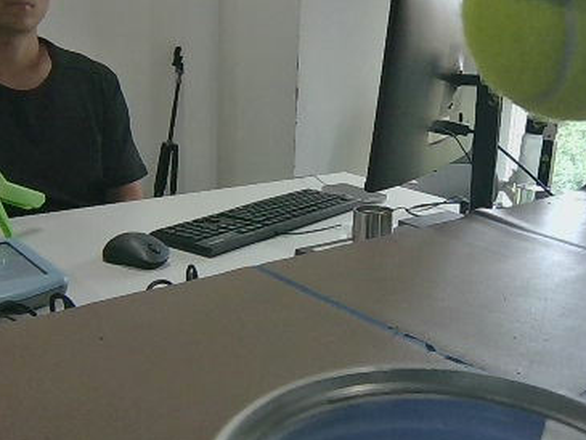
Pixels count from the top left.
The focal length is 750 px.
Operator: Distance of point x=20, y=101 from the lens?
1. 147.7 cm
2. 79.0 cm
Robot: 1
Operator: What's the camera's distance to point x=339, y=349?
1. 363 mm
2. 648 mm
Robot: 2
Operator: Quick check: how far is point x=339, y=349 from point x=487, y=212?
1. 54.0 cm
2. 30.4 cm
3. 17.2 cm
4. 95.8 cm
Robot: 1
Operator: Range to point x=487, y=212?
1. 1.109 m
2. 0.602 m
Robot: 1
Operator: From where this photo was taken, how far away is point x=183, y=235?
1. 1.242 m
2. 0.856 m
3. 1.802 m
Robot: 1
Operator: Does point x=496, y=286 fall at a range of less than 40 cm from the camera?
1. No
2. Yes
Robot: 1
